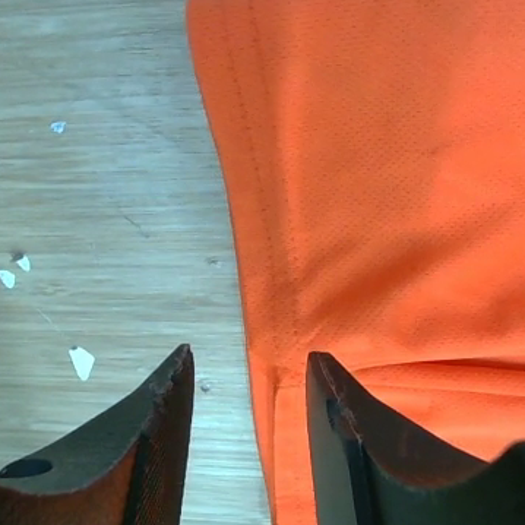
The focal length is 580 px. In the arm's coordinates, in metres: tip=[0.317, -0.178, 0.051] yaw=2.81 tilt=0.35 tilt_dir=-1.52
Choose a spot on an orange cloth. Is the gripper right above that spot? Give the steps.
Orange cloth: at (474, 146)
Spot straight below the gripper: (267, 302)
Gap right in the picture ≈ 0.053 m
Gap up in the picture ≈ 0.049 m
Picture right, in the arm's axes = (cos(yaw), sin(yaw)) = (cos(2.81), sin(2.81)) = (-0.946, 0.326)
Picture up, in the arm's axes = (-sin(yaw), cos(yaw)) = (-0.326, -0.946)
Move = gap right * picture right + gap up * picture up = 0.053 * (-0.946, 0.326) + 0.049 * (-0.326, -0.946) = (-0.066, -0.029) m
Target = tip + move = (0.317, -0.178) + (-0.066, -0.029) = (0.251, -0.207) m
Length of the move = sqrt((-0.066)^2 + (-0.029)^2) = 0.072 m
Lined up (within 0.02 m)? 0.072 >= 0.02, so no
